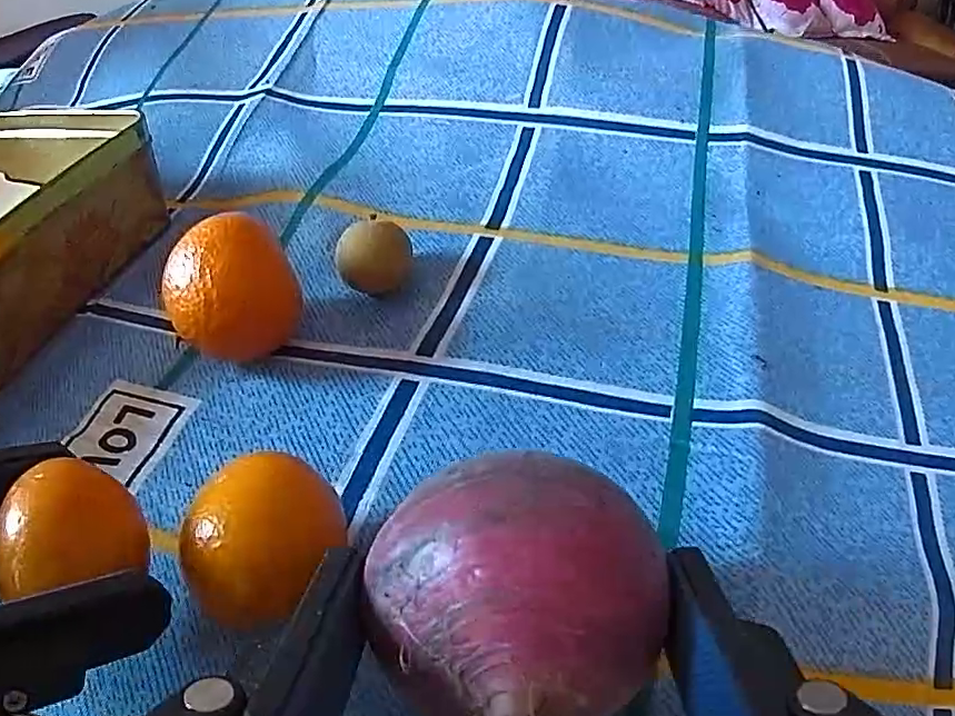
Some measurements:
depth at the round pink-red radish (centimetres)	9.3
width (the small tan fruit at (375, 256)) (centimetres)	2.6
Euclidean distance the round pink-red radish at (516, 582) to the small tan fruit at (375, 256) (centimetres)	15.3
